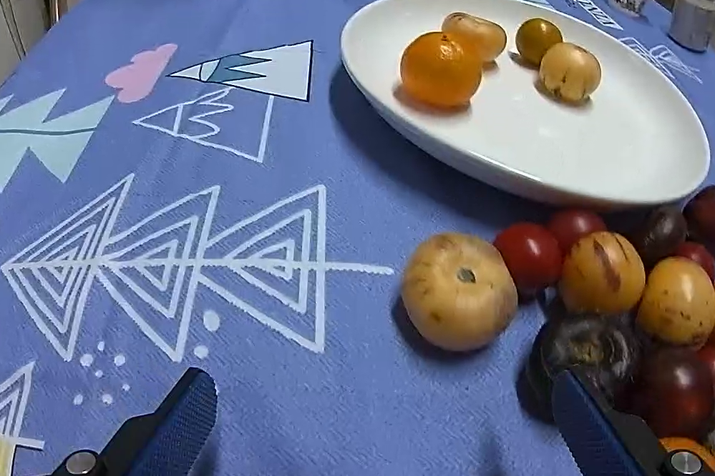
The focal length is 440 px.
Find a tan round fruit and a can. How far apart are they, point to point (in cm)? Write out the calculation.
Tan round fruit: at (459, 290), depth ≈ 15.1 cm
Can: at (693, 17), depth ≈ 43.4 cm
Offset in the image plane ≈ 52.2 cm
Depth offset = 43.4 − 15.1 = 28.3 cm
Straight-line distance = √(offset in the image plane² + depth offset²) = √(52.2² + 28.3²) = 59.4 cm
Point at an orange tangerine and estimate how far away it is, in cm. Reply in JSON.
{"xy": [441, 68], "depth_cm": 22.6}
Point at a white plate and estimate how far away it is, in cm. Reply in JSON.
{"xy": [599, 135], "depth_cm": 26.5}
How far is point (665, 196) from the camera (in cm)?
18.6
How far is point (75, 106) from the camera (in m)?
0.243
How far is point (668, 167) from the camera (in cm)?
24.4
